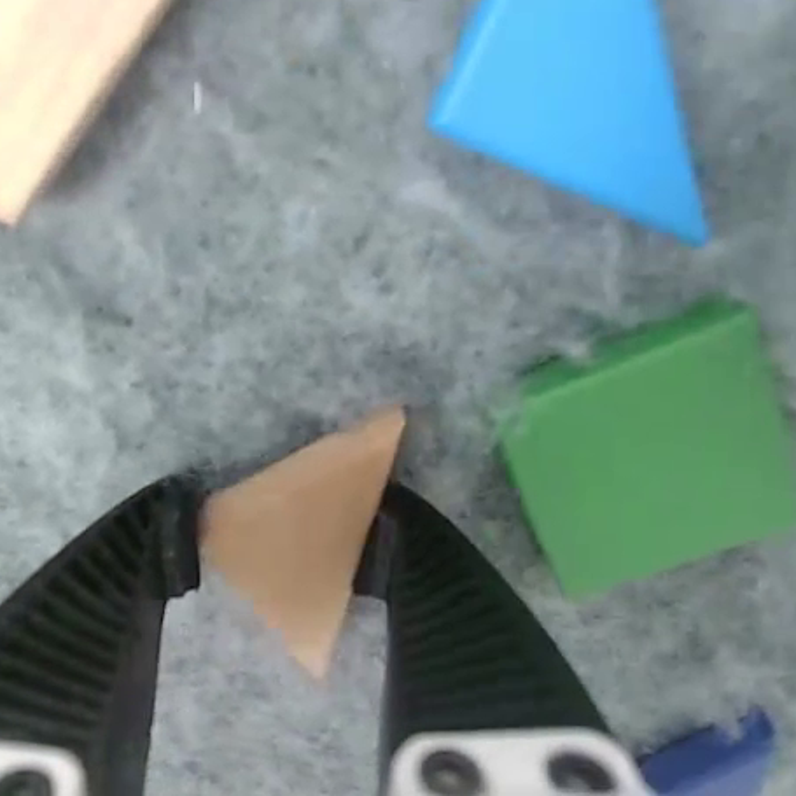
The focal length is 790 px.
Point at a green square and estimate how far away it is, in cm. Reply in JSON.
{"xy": [649, 453], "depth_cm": 10.5}
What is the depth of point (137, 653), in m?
0.09
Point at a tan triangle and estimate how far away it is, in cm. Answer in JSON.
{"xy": [287, 529], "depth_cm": 10.9}
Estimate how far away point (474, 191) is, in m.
0.10
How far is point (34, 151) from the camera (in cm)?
8.8
